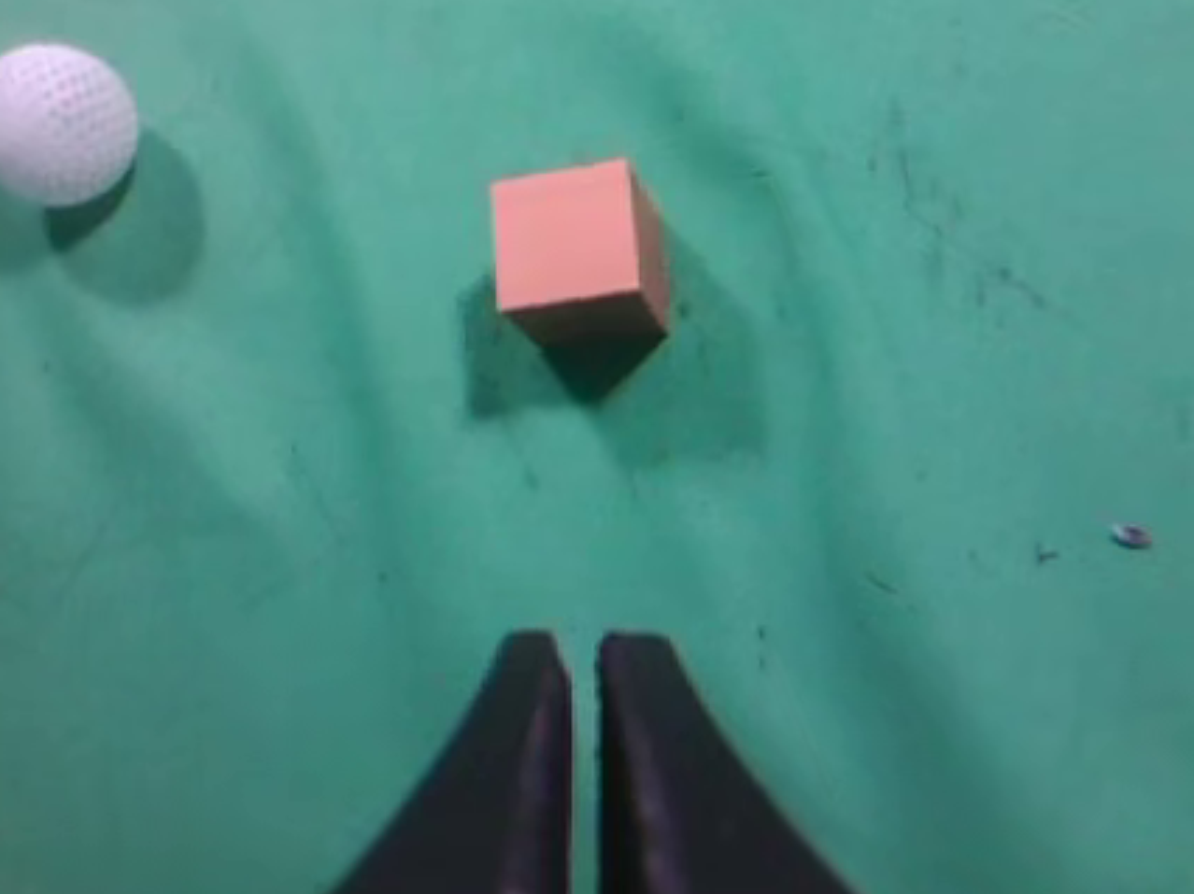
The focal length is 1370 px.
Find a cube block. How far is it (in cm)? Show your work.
Pixel: (575, 231)
Endpoints: (573, 169), (586, 334)
Apparent size = √((586 − 573)² + (334 − 169)²) = 166 px
Physical size ≈ 3.6 cm
Distance from the camera = focal length × physical size / apparent size = 1370 × 3.6 / 166 = 29.7 cm
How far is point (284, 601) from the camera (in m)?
0.31
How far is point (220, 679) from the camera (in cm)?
30.7
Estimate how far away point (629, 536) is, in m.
0.30
